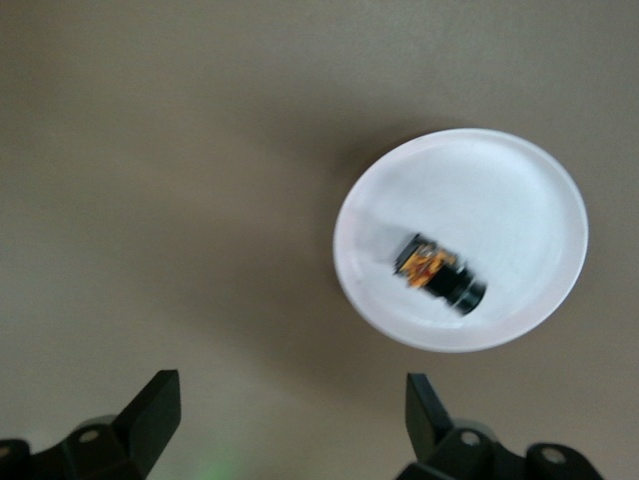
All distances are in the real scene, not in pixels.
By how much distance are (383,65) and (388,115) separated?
0.03 metres

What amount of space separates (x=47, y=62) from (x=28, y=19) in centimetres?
3.0

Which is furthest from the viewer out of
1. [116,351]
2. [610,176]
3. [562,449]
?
[116,351]

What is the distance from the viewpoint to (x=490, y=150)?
271 mm

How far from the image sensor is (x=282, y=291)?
0.35 metres

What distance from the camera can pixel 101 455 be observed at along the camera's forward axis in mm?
99

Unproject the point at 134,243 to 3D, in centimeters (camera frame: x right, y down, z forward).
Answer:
(-17.6, 0.2, 36.0)

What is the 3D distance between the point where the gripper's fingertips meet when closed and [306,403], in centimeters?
26.0

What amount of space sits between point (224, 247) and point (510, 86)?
0.26 meters

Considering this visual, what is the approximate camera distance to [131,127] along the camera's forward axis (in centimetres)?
31.7

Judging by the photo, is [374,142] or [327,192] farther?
[327,192]

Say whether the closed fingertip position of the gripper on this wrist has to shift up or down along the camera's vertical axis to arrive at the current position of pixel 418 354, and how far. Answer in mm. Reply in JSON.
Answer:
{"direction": "down", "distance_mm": 44}

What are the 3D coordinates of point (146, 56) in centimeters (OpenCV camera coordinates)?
(-13.5, -14.1, 29.3)

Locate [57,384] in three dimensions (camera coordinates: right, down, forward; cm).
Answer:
(-31.8, 17.1, 45.9)

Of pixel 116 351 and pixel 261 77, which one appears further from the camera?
pixel 116 351

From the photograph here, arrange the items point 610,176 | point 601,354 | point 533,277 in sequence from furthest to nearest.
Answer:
1. point 601,354
2. point 533,277
3. point 610,176

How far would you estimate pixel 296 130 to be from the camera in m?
0.29

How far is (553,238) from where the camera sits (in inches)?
11.22

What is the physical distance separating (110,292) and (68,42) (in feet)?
0.74

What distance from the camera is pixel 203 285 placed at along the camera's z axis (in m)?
0.36

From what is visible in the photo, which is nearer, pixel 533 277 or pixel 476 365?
pixel 533 277

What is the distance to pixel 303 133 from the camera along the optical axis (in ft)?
0.97

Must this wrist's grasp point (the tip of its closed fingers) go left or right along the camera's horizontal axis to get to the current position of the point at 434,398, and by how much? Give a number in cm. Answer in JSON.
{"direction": "right", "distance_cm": 4.8}

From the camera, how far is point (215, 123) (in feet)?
1.00

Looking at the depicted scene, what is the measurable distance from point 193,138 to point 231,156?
34 millimetres

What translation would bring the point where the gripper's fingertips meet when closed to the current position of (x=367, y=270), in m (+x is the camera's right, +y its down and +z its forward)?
(0.049, -0.036, 0.161)

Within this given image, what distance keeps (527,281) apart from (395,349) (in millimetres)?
128
